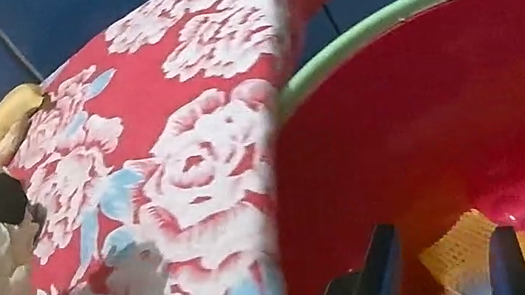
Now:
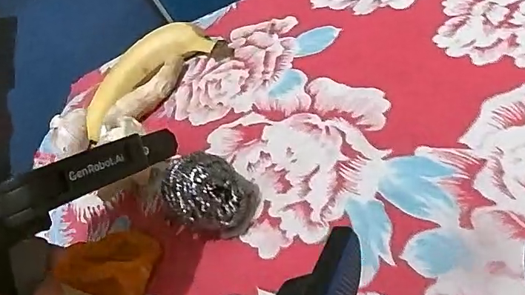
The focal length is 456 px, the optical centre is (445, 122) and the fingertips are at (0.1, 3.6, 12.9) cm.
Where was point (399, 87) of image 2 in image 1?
[131, 113]
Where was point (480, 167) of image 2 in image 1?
[155, 171]
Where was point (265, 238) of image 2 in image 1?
[44, 249]
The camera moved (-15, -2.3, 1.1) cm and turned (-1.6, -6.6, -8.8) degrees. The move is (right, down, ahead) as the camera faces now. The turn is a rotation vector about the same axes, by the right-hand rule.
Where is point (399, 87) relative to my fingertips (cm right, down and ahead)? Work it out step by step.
In image 1: (131, 113)
Lens distortion: too large to triangulate
Depth by eye ≈ 26.4 cm
Right of the camera = (x - centre x) × depth / focal length = (399 - 445) × 26.4 / 456 = -2.7 cm
Down from the camera = (y - centre y) × depth / focal length = (87 - 122) × 26.4 / 456 = -2.0 cm
From the fingertips = (right, down, depth) - fingertips = (-2.7, -2.0, 26.4) - (0.1, 3.6, 12.9) = (-2.8, -5.6, 13.5) cm
Between the fingers? no
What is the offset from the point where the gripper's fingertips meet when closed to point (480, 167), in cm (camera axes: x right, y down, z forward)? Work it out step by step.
In image 1: (155, 171)
Lens distortion: too large to triangulate
Depth by eye ≈ 21.4 cm
Right of the camera = (x - centre x) × depth / focal length = (480 - 445) × 21.4 / 456 = 1.6 cm
Down from the camera = (y - centre y) × depth / focal length = (167 - 122) × 21.4 / 456 = 2.1 cm
From the fingertips = (right, down, depth) - fingertips = (1.6, 2.1, 21.4) - (0.1, 3.6, 12.9) = (1.5, -1.5, 8.5) cm
Between the fingers? no
